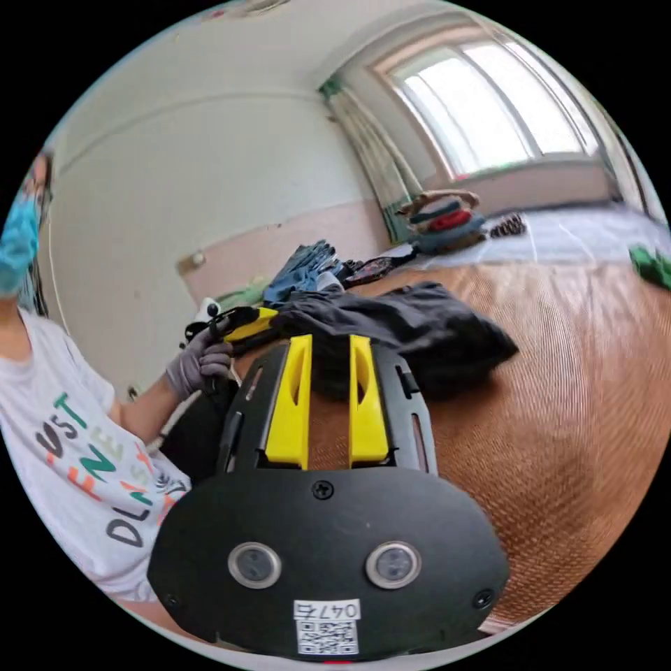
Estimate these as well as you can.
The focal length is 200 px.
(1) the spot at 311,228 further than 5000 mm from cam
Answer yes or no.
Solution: no
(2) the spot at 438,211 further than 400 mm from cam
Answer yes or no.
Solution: yes
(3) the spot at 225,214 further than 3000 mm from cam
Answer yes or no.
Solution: no
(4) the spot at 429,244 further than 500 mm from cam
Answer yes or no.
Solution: yes
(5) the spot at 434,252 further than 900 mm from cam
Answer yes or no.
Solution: yes
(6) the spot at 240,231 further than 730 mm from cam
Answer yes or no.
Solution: yes
